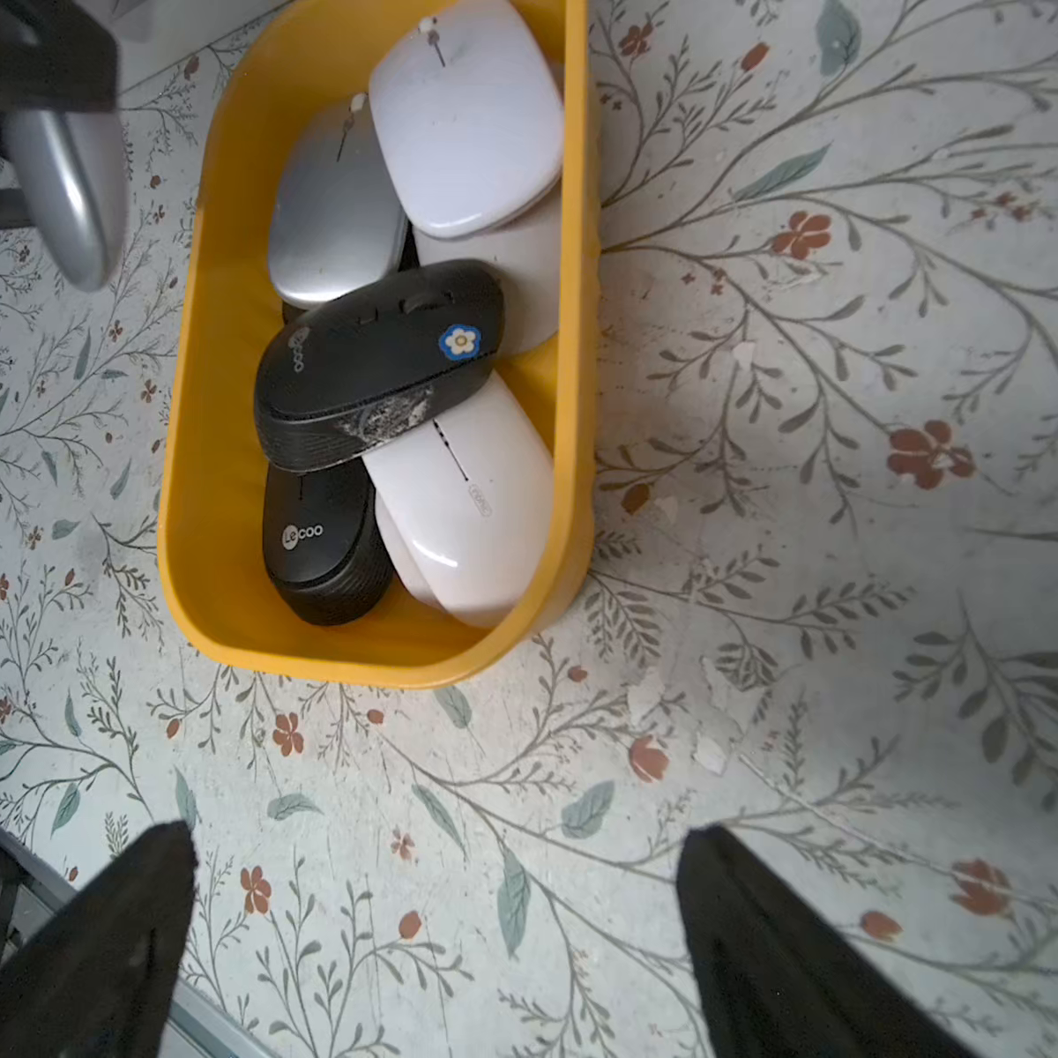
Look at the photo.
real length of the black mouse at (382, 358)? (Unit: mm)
Approximately 89 mm.
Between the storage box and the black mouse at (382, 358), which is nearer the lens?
Looks like the black mouse.
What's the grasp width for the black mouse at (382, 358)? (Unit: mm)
I'd estimate 48 mm.
